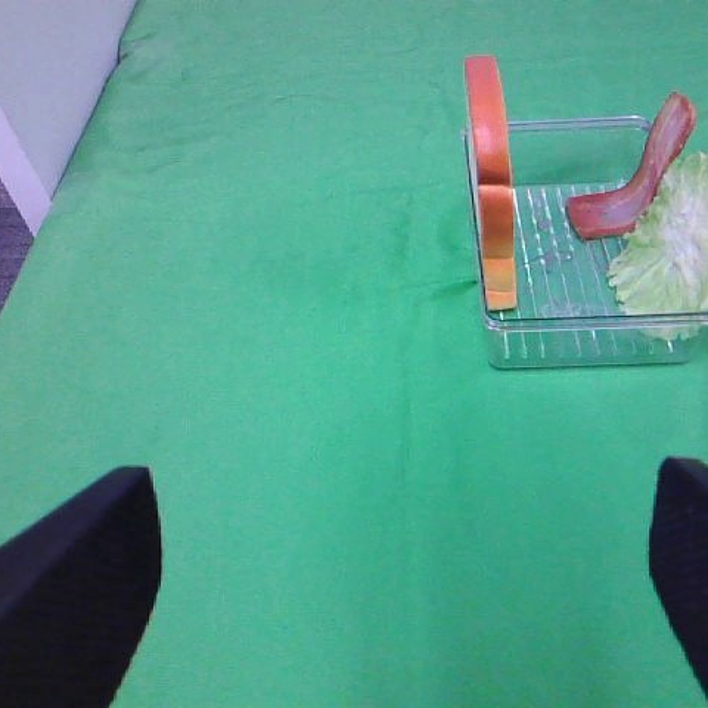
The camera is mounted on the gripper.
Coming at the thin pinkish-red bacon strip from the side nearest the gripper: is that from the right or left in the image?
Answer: left
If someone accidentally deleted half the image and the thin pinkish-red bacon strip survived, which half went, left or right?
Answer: left
